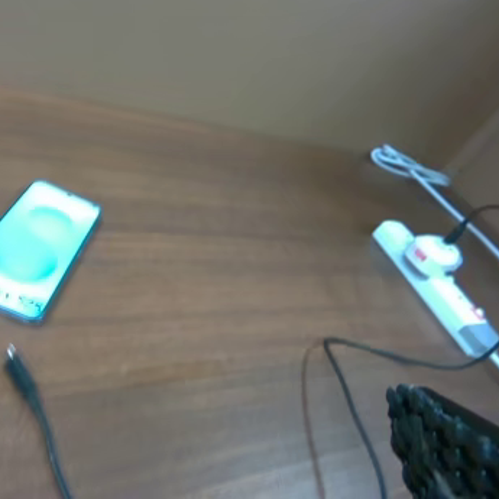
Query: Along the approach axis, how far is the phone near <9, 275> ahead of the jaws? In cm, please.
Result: About 22.6 cm, forward only.
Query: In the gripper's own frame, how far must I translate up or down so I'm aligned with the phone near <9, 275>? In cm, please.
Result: Go 10.3 cm down.
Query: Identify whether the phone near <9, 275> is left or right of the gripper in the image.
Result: My answer: left.
